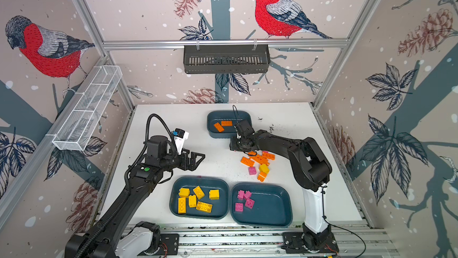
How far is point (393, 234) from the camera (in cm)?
75.5
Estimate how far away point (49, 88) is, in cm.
69.3
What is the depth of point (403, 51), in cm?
68.0
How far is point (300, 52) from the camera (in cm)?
102.9
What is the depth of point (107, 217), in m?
0.446
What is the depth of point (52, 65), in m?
0.699
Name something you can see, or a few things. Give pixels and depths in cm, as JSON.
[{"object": "yellow square lego brick", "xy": [214, 194], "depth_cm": 85.3}, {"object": "yellow flat lego brick", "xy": [197, 190], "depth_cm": 87.7}, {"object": "yellow tall lego brick", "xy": [192, 198], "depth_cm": 83.9}, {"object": "yellow small lego brick", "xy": [264, 168], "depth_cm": 93.8}, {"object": "yellow long lego brick", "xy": [182, 201], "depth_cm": 85.2}, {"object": "aluminium mounting rail", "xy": [220, 244], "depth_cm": 75.3}]
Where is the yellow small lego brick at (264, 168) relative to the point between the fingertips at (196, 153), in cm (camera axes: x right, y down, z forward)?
31.8, 9.5, 13.8
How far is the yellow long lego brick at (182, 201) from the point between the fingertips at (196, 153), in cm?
23.5
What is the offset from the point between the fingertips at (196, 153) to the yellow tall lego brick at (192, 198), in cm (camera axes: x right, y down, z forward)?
-2.0, 20.3, 3.9
